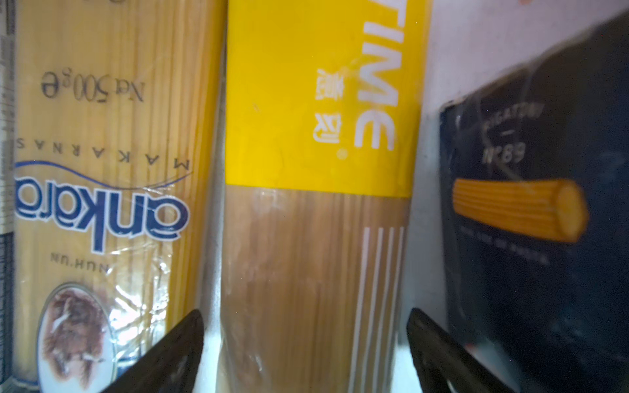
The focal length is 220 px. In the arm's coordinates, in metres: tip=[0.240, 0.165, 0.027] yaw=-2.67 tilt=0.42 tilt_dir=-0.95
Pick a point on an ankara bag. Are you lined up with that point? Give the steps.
Ankara bag: pixel (102, 204)
Going straight down, the gripper lands at: (299, 321)
Error right in the picture ≈ -0.077 m
Error up in the picture ≈ 0.047 m
Picture right, in the arm's axes = (cos(yaw), sin(yaw)) = (cos(-2.67), sin(-2.67)) = (-0.891, -0.454)
Picture up, in the arm's axes = (-sin(yaw), cos(yaw)) = (0.454, -0.891)
Move = error right × picture right + error up × picture up = -0.077 × (-0.891, -0.454) + 0.047 × (0.454, -0.891) = (0.090, -0.007) m
New position = tip + move = (0.240, 0.165) + (0.090, -0.007) = (0.330, 0.158) m
Length of the move = √(0.090² + (-0.007)²) = 0.090 m
Lined up (within 0.02 m)? 0.090 ≥ 0.02, so no
